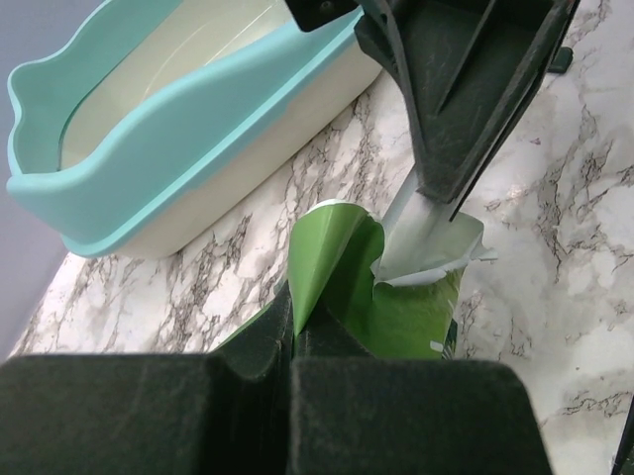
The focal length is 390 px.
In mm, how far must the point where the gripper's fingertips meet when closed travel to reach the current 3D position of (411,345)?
48

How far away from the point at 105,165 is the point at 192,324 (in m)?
0.191

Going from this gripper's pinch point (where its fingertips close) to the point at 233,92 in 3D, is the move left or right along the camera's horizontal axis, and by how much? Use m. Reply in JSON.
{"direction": "left", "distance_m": 0.074}

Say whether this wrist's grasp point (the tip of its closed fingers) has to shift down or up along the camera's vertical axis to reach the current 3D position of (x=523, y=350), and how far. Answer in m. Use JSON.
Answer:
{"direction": "down", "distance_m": 0.061}

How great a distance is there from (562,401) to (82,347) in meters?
0.545

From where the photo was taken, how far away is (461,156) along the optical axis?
152 mm

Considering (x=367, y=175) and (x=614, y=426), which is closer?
(x=614, y=426)

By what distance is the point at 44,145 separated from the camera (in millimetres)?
502

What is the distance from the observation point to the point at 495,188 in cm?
33.7

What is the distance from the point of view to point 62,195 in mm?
363

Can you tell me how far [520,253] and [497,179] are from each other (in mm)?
71

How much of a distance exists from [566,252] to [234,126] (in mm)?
309

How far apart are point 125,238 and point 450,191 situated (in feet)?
1.176

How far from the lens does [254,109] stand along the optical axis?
14.73 inches

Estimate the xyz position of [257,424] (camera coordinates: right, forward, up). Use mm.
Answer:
(-9, 53, -25)

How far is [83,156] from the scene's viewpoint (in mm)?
562

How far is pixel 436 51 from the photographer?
0.159m

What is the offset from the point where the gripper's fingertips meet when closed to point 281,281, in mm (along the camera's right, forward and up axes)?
(-33, 251, -22)

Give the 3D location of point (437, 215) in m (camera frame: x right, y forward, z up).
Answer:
(0.052, 0.171, 0.012)

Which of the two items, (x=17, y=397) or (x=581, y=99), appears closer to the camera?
(x=17, y=397)

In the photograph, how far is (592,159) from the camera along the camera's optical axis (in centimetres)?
30.9

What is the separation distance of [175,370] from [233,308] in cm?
40.0

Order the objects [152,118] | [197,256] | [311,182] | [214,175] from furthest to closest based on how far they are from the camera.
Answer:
[197,256]
[311,182]
[214,175]
[152,118]

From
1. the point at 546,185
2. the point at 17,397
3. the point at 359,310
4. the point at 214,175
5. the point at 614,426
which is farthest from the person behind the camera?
the point at 214,175

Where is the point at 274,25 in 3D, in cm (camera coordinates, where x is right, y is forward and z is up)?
(-6.7, 57.6, 32.5)

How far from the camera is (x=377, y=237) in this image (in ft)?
0.434

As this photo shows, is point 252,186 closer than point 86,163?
No
